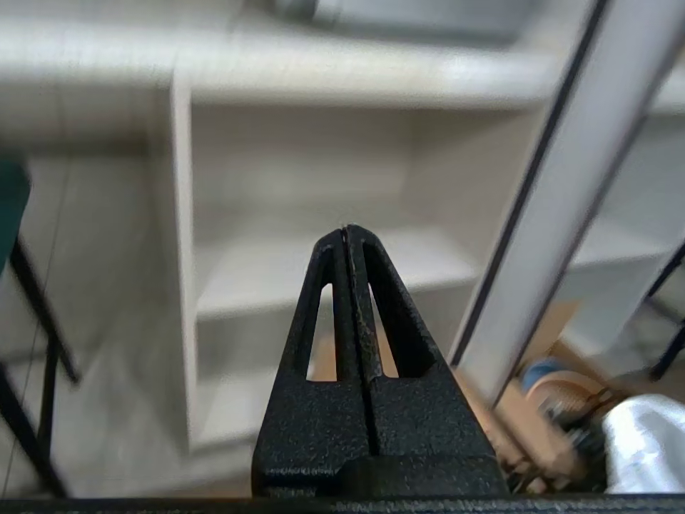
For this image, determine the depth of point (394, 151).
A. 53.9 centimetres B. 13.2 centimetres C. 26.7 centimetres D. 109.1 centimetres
D
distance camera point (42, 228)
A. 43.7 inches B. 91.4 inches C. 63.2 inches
C
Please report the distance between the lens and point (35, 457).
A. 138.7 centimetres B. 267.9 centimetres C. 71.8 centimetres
C
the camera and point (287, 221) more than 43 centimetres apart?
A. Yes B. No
A
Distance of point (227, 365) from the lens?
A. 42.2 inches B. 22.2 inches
A
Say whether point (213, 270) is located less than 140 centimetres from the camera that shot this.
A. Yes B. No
A
